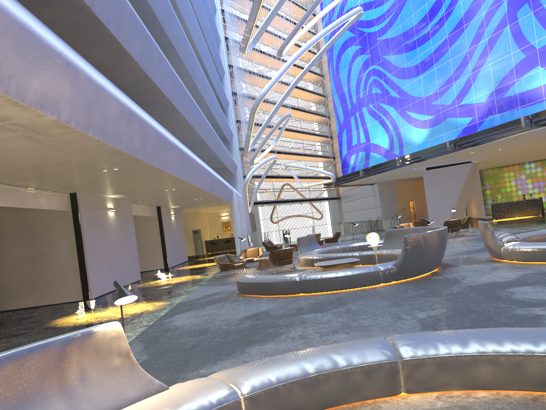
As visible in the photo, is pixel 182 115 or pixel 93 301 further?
pixel 182 115

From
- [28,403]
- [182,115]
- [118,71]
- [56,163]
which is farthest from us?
[182,115]

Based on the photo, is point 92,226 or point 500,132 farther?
point 500,132

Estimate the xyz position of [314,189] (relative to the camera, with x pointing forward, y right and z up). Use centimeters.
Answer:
(5442, 476, 367)

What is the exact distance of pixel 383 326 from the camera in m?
6.46

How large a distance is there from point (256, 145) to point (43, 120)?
1564 inches

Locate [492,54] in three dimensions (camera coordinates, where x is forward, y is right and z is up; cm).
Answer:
(2324, 1079, 817)

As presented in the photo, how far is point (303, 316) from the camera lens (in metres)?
7.90

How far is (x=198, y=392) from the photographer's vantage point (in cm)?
351

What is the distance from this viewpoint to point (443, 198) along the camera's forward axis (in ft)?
104

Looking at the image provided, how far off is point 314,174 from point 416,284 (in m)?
45.9

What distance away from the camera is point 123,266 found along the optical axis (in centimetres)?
1834

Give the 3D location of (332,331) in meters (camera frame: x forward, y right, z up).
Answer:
(6.57, 0.83, -1.54)

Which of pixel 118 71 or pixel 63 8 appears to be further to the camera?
pixel 118 71

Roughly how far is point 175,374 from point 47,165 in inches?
255

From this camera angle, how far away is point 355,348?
409 cm

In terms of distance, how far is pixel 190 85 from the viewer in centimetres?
2402

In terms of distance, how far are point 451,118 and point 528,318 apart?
22.9 m

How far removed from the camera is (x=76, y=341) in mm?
3426

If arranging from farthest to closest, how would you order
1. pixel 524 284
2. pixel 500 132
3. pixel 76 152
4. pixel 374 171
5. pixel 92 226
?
1. pixel 374 171
2. pixel 500 132
3. pixel 92 226
4. pixel 76 152
5. pixel 524 284

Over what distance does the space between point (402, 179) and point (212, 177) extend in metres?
27.7

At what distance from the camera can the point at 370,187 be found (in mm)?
47603

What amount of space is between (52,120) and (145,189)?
10.3 meters
